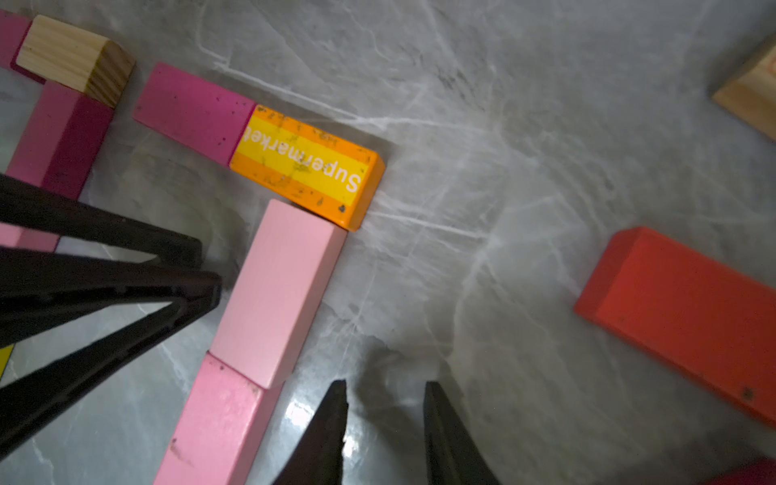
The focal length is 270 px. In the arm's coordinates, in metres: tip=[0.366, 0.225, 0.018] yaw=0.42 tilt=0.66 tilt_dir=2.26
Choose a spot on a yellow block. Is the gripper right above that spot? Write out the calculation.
Yellow block: pixel (311, 165)
Spot straight below the gripper: (390, 389)
Error right in the image ≈ -0.028 m
Error up in the image ≈ 0.078 m
Image right, in the arm's axes = (cos(yaw), sin(yaw)) = (cos(0.42), sin(0.42)) = (0.913, 0.408)
Image up, in the arm's axes = (-sin(yaw), cos(yaw)) = (-0.408, 0.913)
Move = error right · image right + error up · image up = -0.028 · (0.913, 0.408) + 0.078 · (-0.408, 0.913) = (-0.057, 0.060) m
Target = tip + move = (0.366, 0.225) + (-0.057, 0.060) = (0.309, 0.285) m
Distance to move = √((-0.057)² + 0.060²) = 0.083 m
Lined up (within 0.02 m)? 0.083 ≥ 0.02, so no
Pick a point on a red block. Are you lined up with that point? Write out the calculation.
Red block: pixel (661, 295)
Spot straight below the gripper: (390, 389)
Error right in the image ≈ 0.080 m
Error up in the image ≈ 0.033 m
Image right, in the arm's axes = (cos(yaw), sin(yaw)) = (cos(0.42), sin(0.42)) = (0.913, 0.408)
Image up, in the arm's axes = (-sin(yaw), cos(yaw)) = (-0.408, 0.913)
Move = error right · image right + error up · image up = 0.080 · (0.913, 0.408) + 0.033 · (-0.408, 0.913) = (0.060, 0.063) m
Target = tip + move = (0.366, 0.225) + (0.060, 0.063) = (0.426, 0.288) m
Distance to move = √(0.060² + 0.063²) = 0.087 m
Lined up (within 0.02 m)? 0.087 ≥ 0.02, so no
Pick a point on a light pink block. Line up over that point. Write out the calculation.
Light pink block: pixel (227, 410)
Spot straight below the gripper: (390, 389)
Error right in the image ≈ -0.057 m
Error up in the image ≈ -0.006 m
Image right, in the arm's axes = (cos(yaw), sin(yaw)) = (cos(0.42), sin(0.42)) = (0.913, 0.408)
Image up, in the arm's axes = (-sin(yaw), cos(yaw)) = (-0.408, 0.913)
Move = error right · image right + error up · image up = -0.057 · (0.913, 0.408) + (-0.006) · (-0.408, 0.913) = (-0.050, -0.029) m
Target = tip + move = (0.366, 0.225) + (-0.050, -0.029) = (0.316, 0.196) m
Distance to move = √((-0.050)² + (-0.029)²) = 0.058 m
Lined up before moving (within 0.02 m)? 0.058 ≥ 0.02, so no
